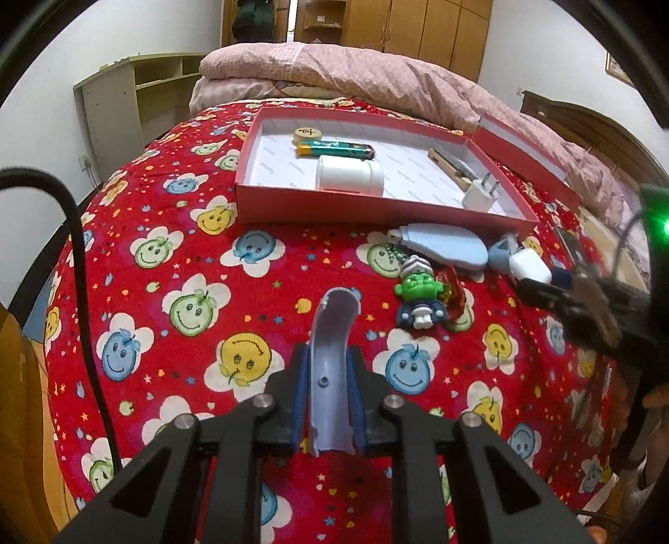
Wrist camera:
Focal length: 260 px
Say which is more distant from the camera: point (289,273) or point (205,404).
A. point (205,404)
B. point (289,273)
B. point (289,273)
Determine whether point (361,209) or point (288,91) is closer to the camera.
A. point (361,209)
B. point (288,91)
A. point (361,209)
what depth is point (238,204) at
A. 250 millimetres
B. 154 millimetres
B. 154 millimetres
What distance is point (497,219) from the camera at?
A. 174 millimetres
B. 82 millimetres
C. 368 millimetres
A. 174 millimetres
